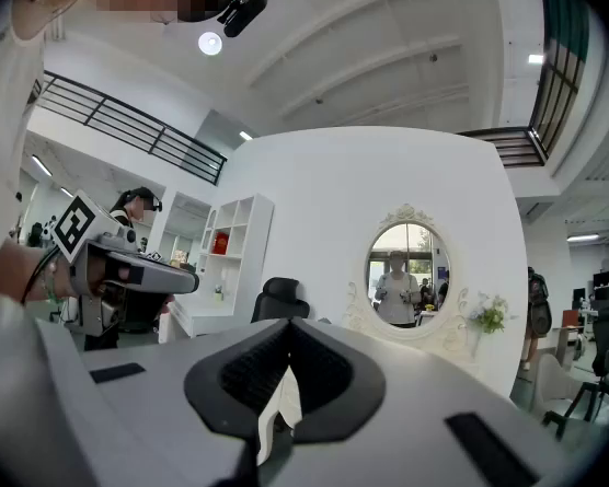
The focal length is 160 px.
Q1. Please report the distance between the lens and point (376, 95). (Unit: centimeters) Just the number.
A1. 328.4

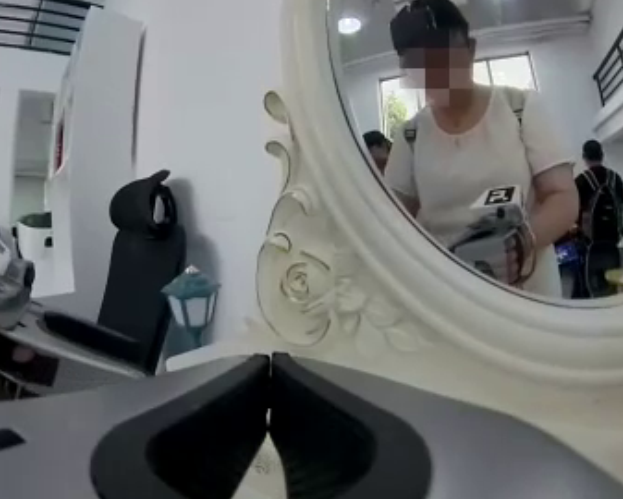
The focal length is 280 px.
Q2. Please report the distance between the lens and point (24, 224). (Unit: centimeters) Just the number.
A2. 145.7

